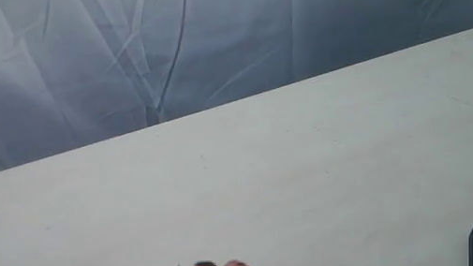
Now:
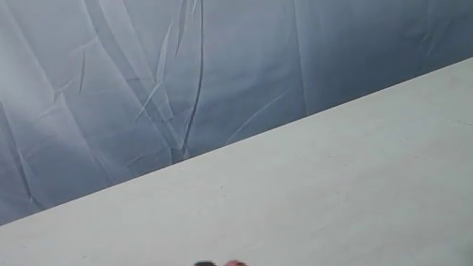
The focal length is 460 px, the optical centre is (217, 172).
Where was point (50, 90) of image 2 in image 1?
[9, 32]
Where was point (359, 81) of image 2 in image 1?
[351, 43]
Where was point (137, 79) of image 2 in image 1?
[110, 25]
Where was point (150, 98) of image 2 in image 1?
[124, 49]
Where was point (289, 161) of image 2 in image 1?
[276, 132]
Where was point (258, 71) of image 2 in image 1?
[245, 26]
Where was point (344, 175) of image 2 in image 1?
[334, 151]
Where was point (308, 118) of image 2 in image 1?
[298, 84]
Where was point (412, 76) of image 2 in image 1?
[407, 42]
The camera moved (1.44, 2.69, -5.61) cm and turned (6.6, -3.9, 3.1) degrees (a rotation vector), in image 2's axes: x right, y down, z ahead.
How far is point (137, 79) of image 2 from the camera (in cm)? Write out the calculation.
Match in image 1: (110, 25)
Lens distortion: small
Without the rotation = (110, 25) rotated by (-6.6, 3.9, -3.1) degrees = (139, 88)
Shift in y = 88 - 79 = 9 px, too small to triangulate
Depth by eye: about 77.0 cm
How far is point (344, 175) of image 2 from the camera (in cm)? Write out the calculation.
Match in image 1: (334, 151)
Lens distortion: small
Without the rotation = (334, 151) rotated by (-6.6, 3.9, -3.1) degrees = (368, 197)
Shift in x = 368 - 344 = 24 px
Pixels from centre = 368 - 217 = 151 px
Depth = (focal length * move right - pixels from centre * move ahead) / shift = (460 * 1.44 - 151 * (-5.61)) / 24 = (662.4 - (-847.11)) / 24 = 1509.51 / 24 = 62.9 cm
